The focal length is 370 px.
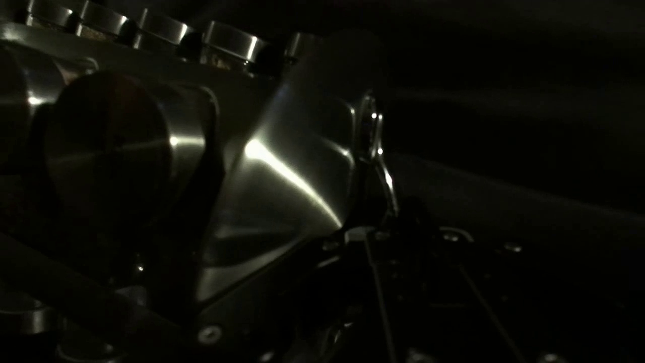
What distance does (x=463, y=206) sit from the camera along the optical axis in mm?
361

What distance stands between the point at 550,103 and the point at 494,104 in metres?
0.05

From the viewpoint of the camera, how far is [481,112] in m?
0.37

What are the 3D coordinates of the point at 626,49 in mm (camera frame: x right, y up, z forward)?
(261, 116, 320)

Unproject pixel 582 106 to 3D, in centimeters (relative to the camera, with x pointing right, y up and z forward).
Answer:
(23.3, 6.9, 33.5)

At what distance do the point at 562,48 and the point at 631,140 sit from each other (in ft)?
0.33

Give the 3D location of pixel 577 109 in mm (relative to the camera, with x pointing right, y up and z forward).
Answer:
(230, 67, 337)

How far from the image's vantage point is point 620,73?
0.32m

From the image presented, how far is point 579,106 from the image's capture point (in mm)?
337

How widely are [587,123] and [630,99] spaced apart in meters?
0.04

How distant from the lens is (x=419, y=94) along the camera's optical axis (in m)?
0.40

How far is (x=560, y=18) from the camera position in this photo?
1.105 feet

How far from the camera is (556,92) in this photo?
1.129 feet

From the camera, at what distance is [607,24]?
0.33m

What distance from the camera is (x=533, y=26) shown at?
344 mm
